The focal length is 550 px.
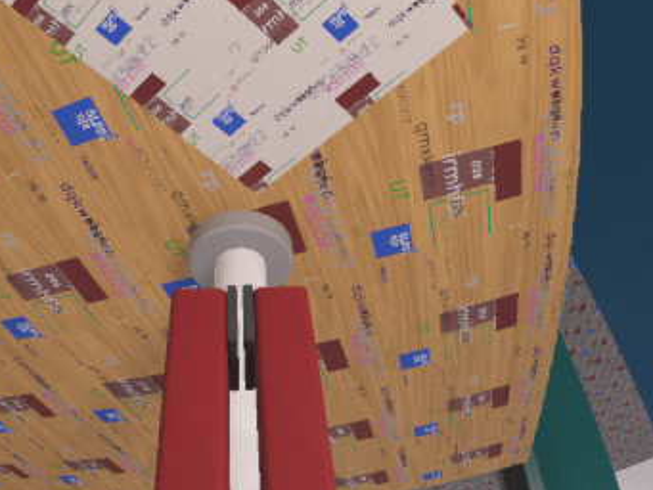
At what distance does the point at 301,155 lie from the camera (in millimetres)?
412

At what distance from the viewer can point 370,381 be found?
0.646 metres

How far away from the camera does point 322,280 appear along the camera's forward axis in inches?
20.11

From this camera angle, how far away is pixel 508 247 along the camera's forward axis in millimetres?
511

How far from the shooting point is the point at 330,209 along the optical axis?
0.452 m

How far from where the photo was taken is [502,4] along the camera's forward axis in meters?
0.343

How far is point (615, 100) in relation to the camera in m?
0.808

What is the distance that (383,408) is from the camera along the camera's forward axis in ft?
2.289
